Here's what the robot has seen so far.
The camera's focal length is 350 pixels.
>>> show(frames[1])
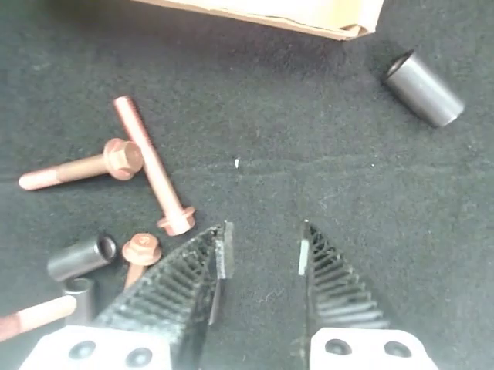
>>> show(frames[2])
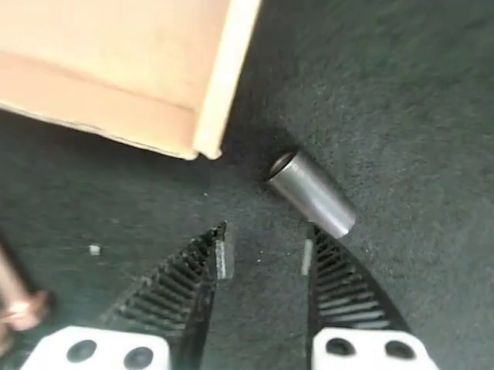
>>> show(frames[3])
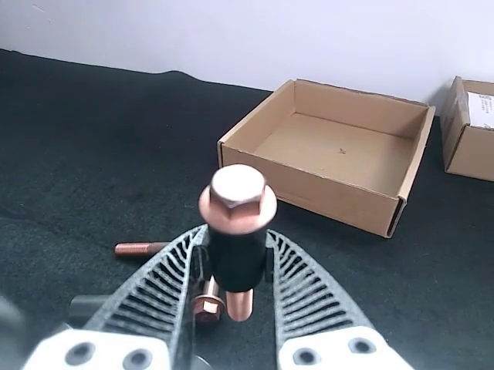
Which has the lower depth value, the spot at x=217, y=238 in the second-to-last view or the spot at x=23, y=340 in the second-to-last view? The spot at x=217, y=238 in the second-to-last view
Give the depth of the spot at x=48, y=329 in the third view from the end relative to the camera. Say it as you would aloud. Twenty-five centimetres
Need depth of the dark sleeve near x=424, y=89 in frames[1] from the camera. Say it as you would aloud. Sixteen centimetres
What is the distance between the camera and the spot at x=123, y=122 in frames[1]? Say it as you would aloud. Eighteen centimetres
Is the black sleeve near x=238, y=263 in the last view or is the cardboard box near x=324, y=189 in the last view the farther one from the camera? The cardboard box
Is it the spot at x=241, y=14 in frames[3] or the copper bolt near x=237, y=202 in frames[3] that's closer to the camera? The copper bolt near x=237, y=202 in frames[3]
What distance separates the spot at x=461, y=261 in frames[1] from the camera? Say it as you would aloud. Nineteen centimetres
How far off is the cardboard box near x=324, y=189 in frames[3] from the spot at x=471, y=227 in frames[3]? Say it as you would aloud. Thirteen centimetres
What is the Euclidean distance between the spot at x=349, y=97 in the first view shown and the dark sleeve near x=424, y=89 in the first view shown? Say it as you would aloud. Three centimetres
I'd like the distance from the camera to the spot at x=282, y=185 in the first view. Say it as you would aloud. Nineteen centimetres
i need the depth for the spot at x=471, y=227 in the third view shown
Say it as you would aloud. Twenty-eight centimetres
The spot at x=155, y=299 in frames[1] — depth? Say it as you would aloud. Nine centimetres
